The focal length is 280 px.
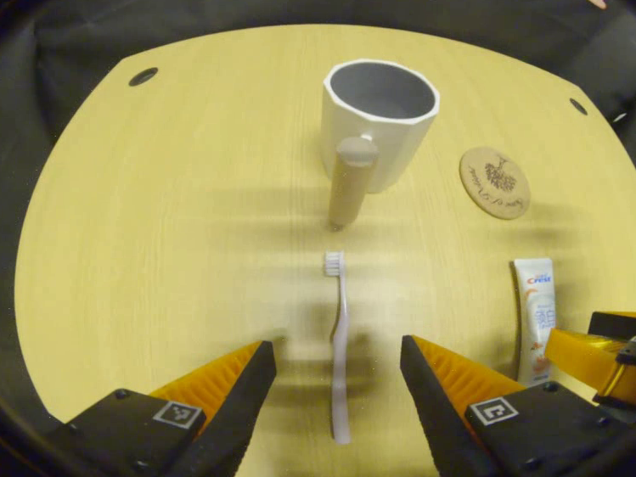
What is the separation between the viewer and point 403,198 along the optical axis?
0.846 ft

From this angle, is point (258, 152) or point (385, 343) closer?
point (385, 343)

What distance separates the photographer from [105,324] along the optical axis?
200 mm

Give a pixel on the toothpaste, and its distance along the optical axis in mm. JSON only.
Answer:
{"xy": [536, 318], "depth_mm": 194}

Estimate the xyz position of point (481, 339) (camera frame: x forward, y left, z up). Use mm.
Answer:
(209, -155, -111)

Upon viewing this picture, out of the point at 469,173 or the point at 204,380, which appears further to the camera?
the point at 469,173

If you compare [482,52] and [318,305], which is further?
[482,52]

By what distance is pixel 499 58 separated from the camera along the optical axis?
0.400 metres

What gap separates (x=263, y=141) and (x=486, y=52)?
61.6 cm

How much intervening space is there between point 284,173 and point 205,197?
8.4 cm

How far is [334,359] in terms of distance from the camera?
0.200m

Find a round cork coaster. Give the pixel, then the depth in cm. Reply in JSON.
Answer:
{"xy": [494, 182], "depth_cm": 26.4}

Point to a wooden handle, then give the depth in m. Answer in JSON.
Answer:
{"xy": [352, 182], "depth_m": 0.156}

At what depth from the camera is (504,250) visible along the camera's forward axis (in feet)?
0.786

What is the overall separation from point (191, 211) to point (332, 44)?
15.94 inches

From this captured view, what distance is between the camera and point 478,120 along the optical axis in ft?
0.993

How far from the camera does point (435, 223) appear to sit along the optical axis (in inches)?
9.81

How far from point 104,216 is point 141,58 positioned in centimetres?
48.4

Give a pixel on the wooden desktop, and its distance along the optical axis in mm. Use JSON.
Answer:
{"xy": [166, 243], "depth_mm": 233}

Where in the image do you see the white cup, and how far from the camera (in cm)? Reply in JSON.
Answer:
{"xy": [379, 124], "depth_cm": 16.3}

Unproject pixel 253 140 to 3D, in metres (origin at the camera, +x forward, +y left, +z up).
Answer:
(0.276, 0.072, 0.122)

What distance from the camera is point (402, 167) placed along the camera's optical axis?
228mm

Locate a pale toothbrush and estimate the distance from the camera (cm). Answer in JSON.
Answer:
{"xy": [339, 345], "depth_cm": 20.4}
